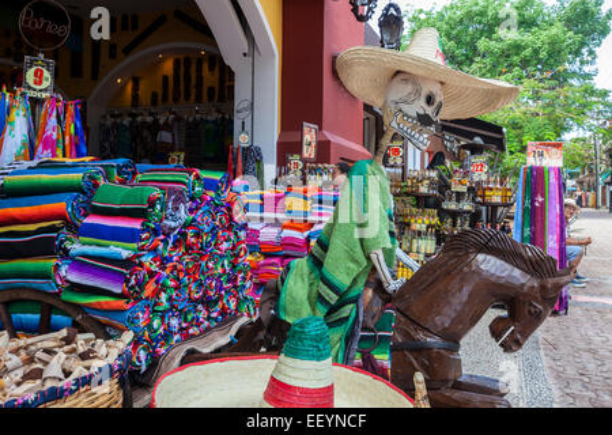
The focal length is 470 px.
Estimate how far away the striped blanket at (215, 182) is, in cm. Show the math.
Endpoints: (202, 180), (230, 180)
Real size ~ 14.7 cm
Size in pixels = 230 - 202 = 28 px
Depth = focal length * real size / size in pixels = 470 * 14.7 / 28 = 246.8 cm
